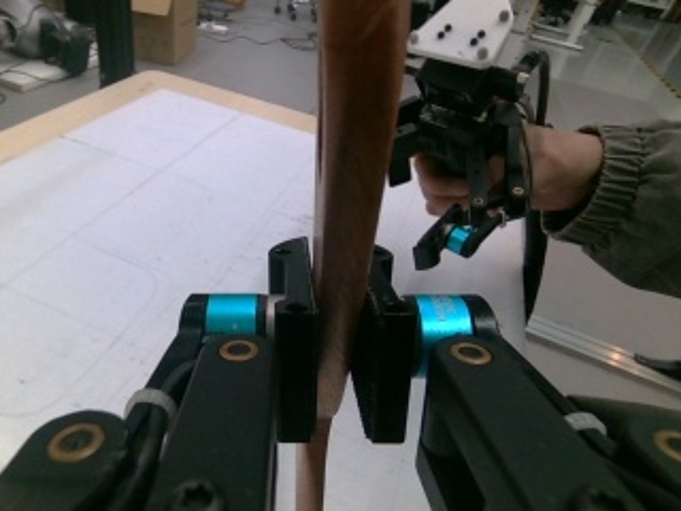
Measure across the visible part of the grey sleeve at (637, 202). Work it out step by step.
Physical size ≈ 12.1 cm
Endpoints: (637, 124), (637, 286)
Size in pixels = 286 - 124 = 162 px
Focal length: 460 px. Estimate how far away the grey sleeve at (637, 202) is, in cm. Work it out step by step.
Distance = focal length * physical size / size in pixels = 460 * 12.1 / 162 = 34.4 cm
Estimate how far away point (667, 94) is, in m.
3.613
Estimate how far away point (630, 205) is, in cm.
32.5
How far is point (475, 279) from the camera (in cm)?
42.5
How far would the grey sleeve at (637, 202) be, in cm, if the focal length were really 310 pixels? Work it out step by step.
Distance = focal length * physical size / size in pixels = 310 * 12.1 / 162 = 23.2 cm
